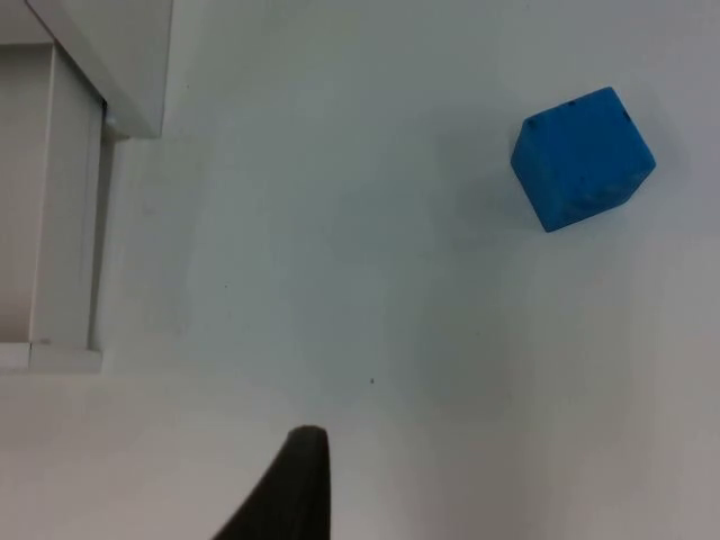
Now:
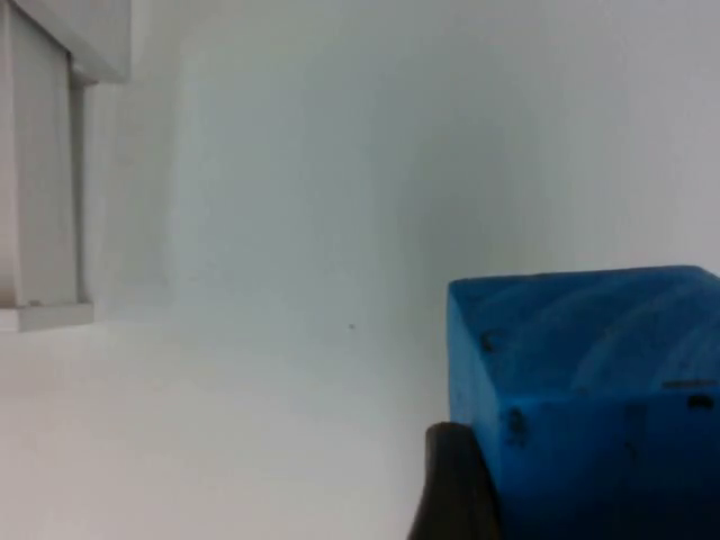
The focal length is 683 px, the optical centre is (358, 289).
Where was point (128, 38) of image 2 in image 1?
[163, 98]
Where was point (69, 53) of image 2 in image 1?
[105, 103]
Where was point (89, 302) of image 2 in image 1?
[98, 350]
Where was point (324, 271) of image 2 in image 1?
[344, 328]
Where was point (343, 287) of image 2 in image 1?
[363, 344]
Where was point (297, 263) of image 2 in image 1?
[316, 319]
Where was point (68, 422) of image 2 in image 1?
[62, 478]
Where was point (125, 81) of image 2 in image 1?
[156, 137]
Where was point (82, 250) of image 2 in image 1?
[97, 298]
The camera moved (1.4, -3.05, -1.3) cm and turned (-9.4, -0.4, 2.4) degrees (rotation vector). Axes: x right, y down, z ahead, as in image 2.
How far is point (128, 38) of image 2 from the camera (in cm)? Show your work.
Match in image 1: (163, 98)
Lens distortion: small
With the camera's turn undone = (163, 98) rotated by (9.4, 0.4, -2.4) degrees = (146, -20)
Parallax in y = -20 − 38 = -58 px
Pixels from centre = -20 − 289 = -309 px
Depth = (focal length × move down − pixels from centre × move ahead) ÷ parallax = (683 × (-3.05) − (-309) × (-1.3)) ÷ (-58) = (-2083.15 − 401.7) ÷ (-58) = -2484.85 ÷ (-58) = 42.8 cm
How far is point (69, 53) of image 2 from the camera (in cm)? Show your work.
Match in image 1: (105, 103)
Lens distortion: small
With the camera's turn undone = (105, 103) rotated by (9.4, 0.4, -2.4) degrees = (85, -12)
Parallax in y = -12 − 53 = -65 px
Pixels from centre = -12 − 289 = -301 px
Depth = (focal length × move down − pixels from centre × move ahead) ÷ parallax = (683 × (-3.05) − (-301) × (-1.3)) ÷ (-65) = (-2083.15 − 391.3) ÷ (-65) = -2474.45 ÷ (-65) = 38.1 cm
